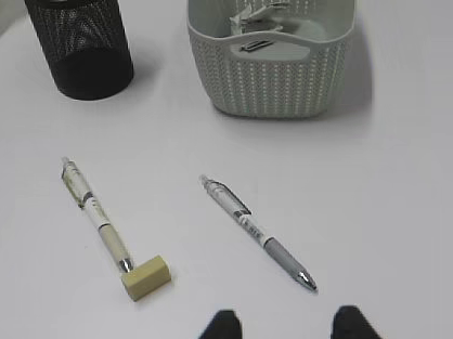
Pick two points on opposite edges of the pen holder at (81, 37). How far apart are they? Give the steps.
Actual size ≈ 7.3 cm
Opposite edges: (44, 54), (124, 34)
Apparent size = √((124 − 44)² + (54 − 34)²) = 82 px
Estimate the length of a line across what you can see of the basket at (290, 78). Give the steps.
Actual size ≈ 12.7 cm
Opposite edges: (195, 59), (344, 59)
Apparent size = 344 − 195 = 149 px
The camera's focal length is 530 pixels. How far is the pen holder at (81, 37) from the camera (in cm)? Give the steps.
Depth = focal length × actual size ÷ apparent size = 530 × 7.3 ÷ 82 = 47.2 cm
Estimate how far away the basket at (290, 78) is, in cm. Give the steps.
Depth = focal length × actual size ÷ apparent size = 530 × 12.7 ÷ 149 = 45.2 cm
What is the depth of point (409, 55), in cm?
57.3
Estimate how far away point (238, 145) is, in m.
0.484
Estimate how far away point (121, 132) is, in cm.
48.9
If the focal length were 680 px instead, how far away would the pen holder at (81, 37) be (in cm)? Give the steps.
Depth = focal length × actual size ÷ apparent size = 680 × 7.3 ÷ 82 = 60.5 cm
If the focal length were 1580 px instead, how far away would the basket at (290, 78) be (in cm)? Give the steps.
Depth = focal length × actual size ÷ apparent size = 1580 × 12.7 ÷ 149 = 134.7 cm
